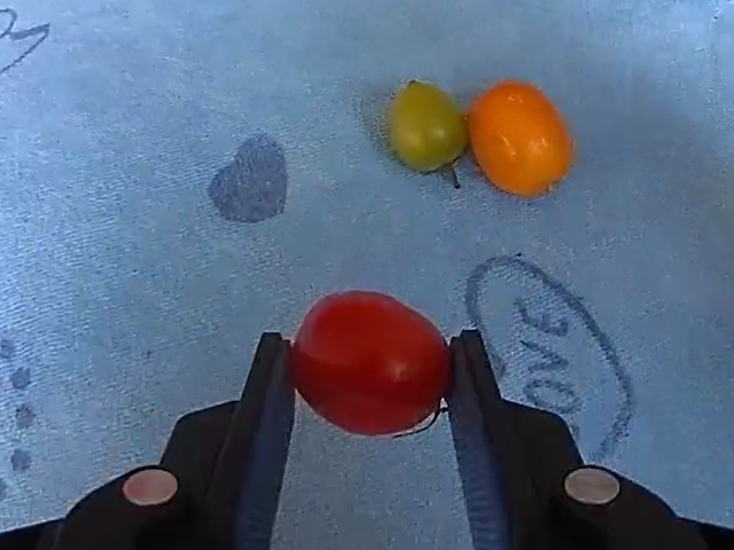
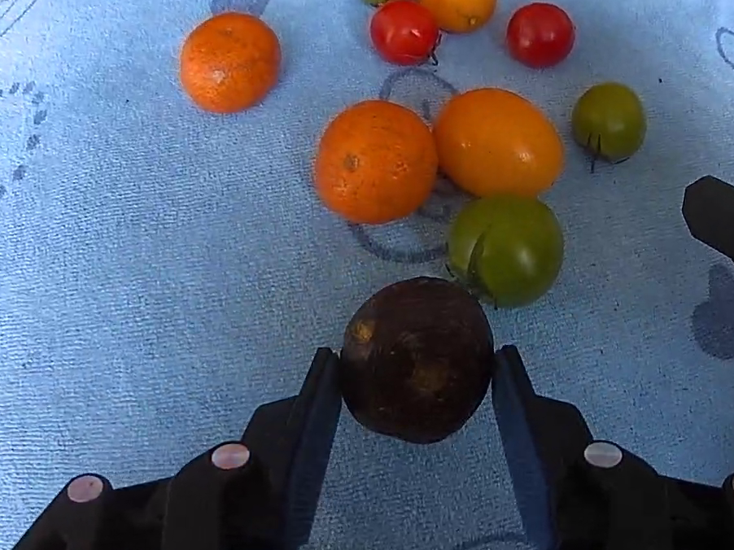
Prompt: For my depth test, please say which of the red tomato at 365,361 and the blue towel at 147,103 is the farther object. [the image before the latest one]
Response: blue towel

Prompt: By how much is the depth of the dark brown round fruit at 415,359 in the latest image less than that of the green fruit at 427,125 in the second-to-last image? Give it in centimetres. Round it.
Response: 13

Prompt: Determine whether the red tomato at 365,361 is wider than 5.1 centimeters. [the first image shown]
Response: No.

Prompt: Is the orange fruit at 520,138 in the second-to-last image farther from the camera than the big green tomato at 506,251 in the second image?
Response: Yes.

